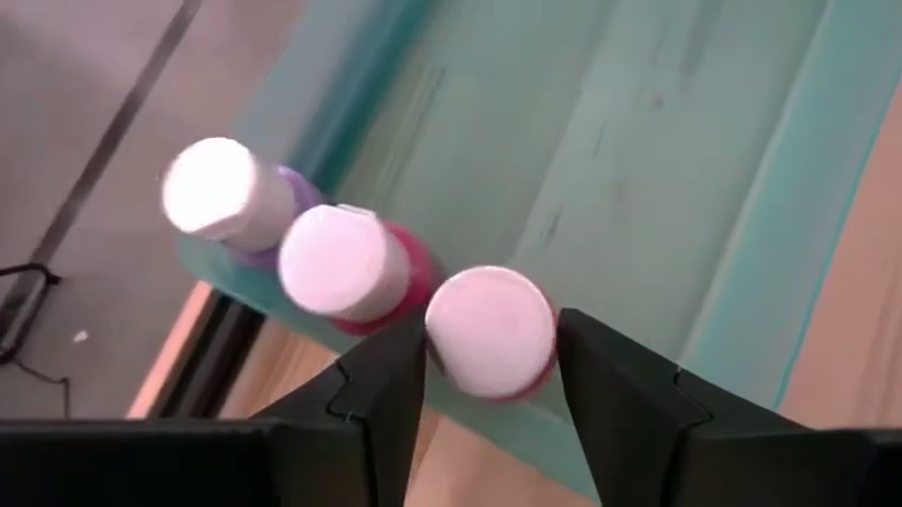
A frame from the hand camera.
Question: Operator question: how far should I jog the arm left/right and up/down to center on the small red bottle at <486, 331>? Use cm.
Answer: left 0.3 cm and up 0.9 cm

